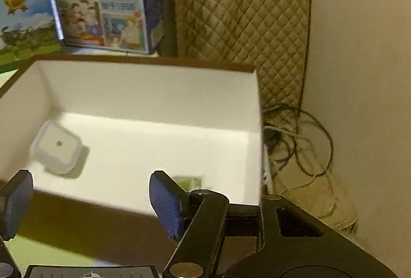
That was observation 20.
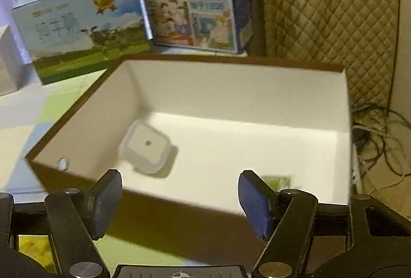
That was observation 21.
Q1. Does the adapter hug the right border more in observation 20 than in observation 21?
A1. no

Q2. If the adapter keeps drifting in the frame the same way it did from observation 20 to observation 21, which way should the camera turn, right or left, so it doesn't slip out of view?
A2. right

